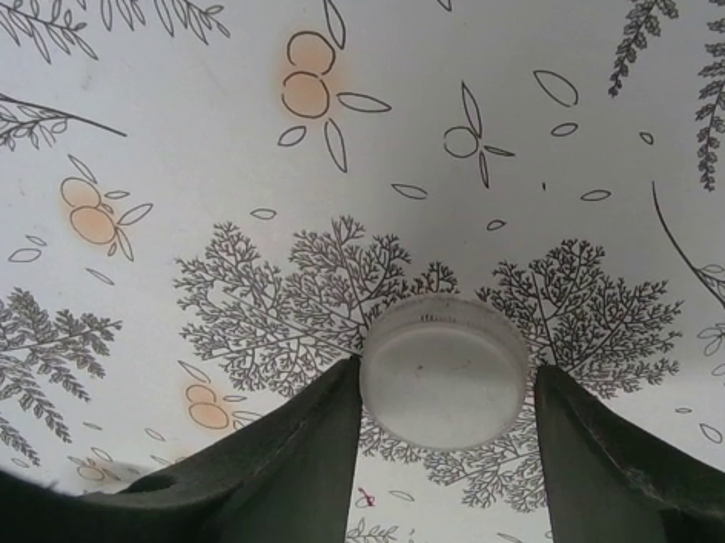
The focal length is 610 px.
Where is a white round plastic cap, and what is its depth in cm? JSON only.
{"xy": [443, 376], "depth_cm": 13.4}
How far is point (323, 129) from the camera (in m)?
0.121
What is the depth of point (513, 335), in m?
0.142
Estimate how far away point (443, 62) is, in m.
0.112
